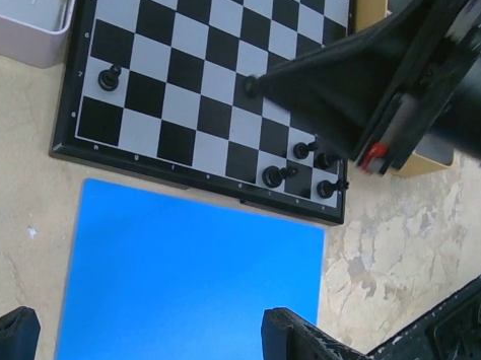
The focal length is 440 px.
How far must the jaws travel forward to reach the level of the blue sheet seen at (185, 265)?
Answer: Close to 14.5 cm.
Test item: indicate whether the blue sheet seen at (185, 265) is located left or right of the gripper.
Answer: Right!
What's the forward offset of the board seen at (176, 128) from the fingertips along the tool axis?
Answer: Close to 22.2 cm.
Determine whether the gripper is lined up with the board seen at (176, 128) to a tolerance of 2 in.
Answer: No
